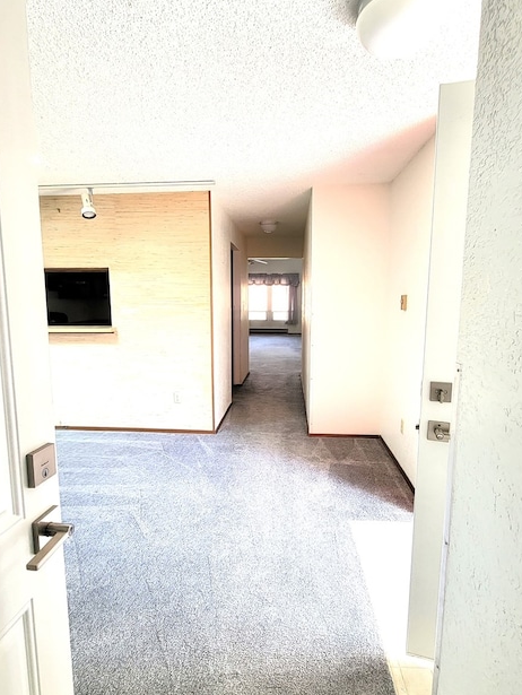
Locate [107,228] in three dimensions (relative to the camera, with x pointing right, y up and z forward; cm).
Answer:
(-162, 125, 370)

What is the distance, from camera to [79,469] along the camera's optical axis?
3109 mm

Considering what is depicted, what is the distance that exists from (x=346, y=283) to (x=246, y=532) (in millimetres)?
2466

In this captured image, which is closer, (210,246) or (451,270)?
(451,270)

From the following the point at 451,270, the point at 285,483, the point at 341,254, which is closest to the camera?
the point at 451,270

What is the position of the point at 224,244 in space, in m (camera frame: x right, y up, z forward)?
(-0.45, 1.27, 4.31)

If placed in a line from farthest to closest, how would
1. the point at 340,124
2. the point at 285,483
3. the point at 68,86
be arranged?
the point at 285,483 > the point at 340,124 > the point at 68,86

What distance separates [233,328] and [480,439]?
186 inches

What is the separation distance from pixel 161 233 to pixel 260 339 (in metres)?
8.73

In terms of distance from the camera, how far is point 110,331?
3.82 m

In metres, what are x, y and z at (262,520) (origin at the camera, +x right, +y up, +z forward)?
(0.01, -1.19, 2.36)

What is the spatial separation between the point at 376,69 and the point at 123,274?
298 centimetres

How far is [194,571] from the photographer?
75.1 inches

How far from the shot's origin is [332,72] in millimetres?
1648

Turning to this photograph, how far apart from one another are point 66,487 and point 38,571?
2.39 metres

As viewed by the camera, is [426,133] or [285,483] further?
[285,483]

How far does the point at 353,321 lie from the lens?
3.58 metres

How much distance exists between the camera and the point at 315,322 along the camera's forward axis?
3.62 meters

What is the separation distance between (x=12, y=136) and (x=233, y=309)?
4557 mm

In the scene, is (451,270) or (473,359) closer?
(473,359)

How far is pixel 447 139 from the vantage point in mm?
1244

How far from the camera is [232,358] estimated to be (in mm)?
5282

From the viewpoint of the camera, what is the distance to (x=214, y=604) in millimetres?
1689
